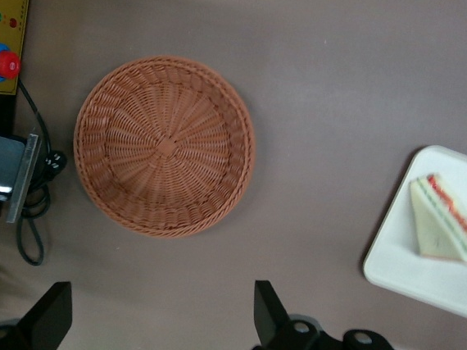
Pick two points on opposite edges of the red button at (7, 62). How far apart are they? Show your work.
True size ≈ 4.3 cm
Endpoints: (5, 79), (9, 50)
Apparent size = √((9 − 5)² + (79 − 50)²) = 29 px
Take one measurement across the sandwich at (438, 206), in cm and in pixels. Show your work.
True size ≈ 14.2 cm
Endpoints: (436, 174), (442, 259)
Apparent size = √((442 − 436)² + (259 − 174)²) = 85 px
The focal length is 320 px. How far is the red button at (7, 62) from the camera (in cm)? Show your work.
Distance = focal length × true size ÷ apparent size = 320 × 4.3 ÷ 29 = 47.4 cm
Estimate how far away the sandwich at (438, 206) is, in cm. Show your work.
Distance = focal length × true size ÷ apparent size = 320 × 14.2 ÷ 85 = 53.5 cm
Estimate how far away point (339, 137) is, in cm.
53.8
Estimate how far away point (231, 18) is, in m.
0.518
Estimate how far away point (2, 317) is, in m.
0.623
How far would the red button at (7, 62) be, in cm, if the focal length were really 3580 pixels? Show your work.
Distance = focal length × true size ÷ apparent size = 3580 × 4.3 ÷ 29 = 530.8 cm
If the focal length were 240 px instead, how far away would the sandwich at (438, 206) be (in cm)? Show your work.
Distance = focal length × true size ÷ apparent size = 240 × 14.2 ÷ 85 = 40.1 cm
